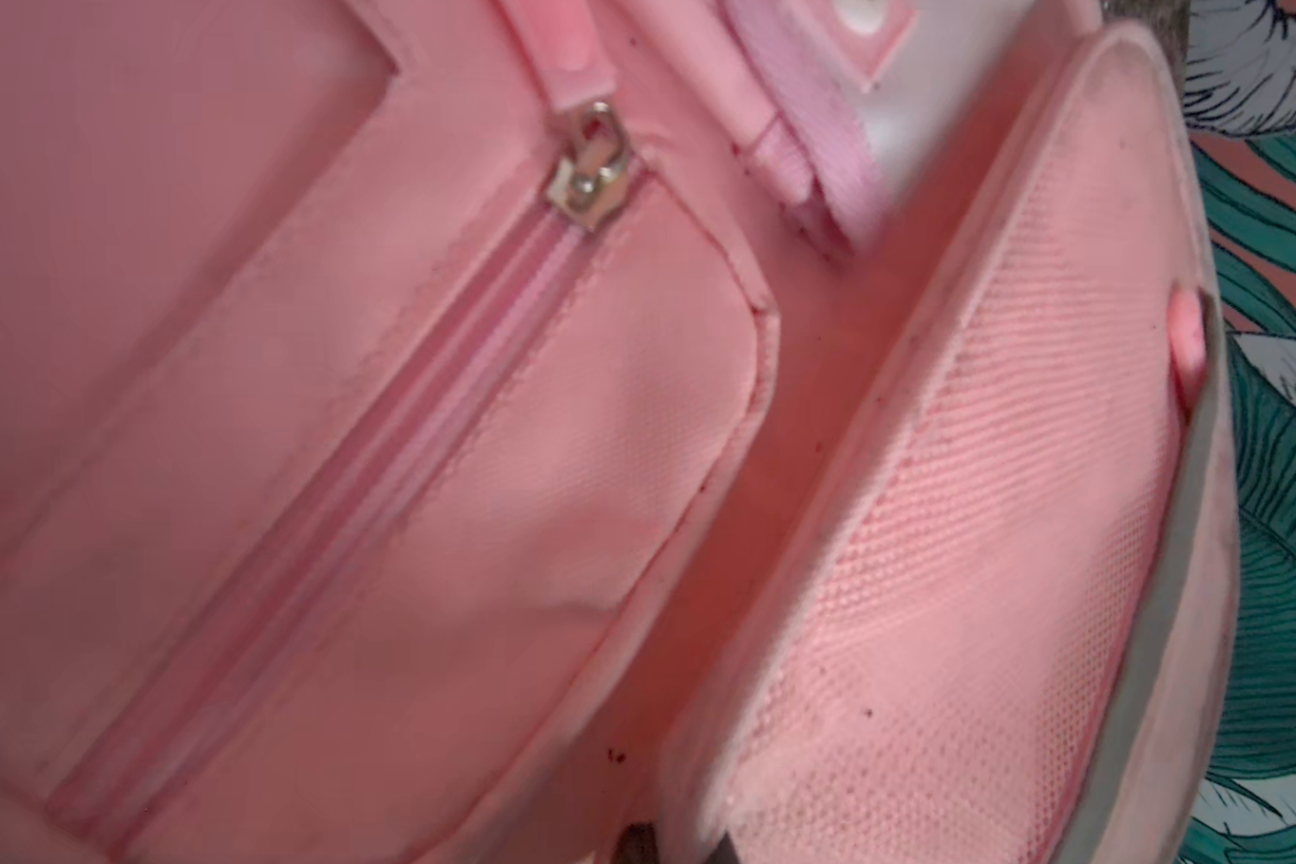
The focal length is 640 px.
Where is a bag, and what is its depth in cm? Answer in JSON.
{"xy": [502, 402], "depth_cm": 8.8}
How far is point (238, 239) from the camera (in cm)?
7.4
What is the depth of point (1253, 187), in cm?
49.3
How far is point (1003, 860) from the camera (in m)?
0.134
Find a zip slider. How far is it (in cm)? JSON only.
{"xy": [590, 184], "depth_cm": 8.9}
